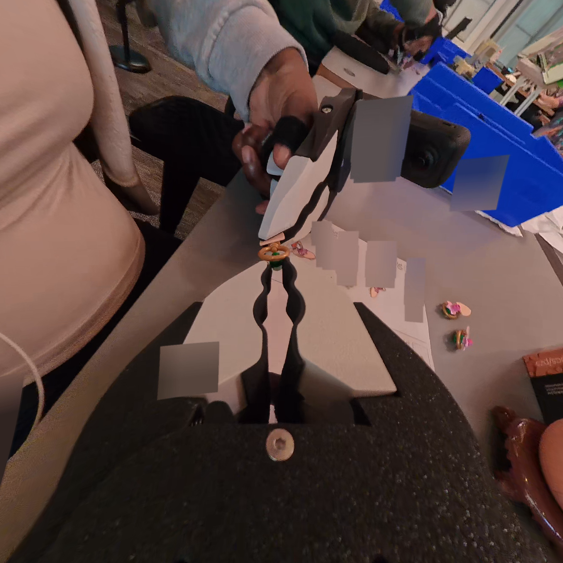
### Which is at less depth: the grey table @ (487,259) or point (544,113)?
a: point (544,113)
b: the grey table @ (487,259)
b

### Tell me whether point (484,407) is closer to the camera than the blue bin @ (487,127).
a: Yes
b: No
a

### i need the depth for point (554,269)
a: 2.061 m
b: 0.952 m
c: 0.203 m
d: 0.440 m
d

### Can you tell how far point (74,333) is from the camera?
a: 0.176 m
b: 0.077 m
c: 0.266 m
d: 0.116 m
a

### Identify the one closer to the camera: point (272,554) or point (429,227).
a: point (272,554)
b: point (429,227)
a

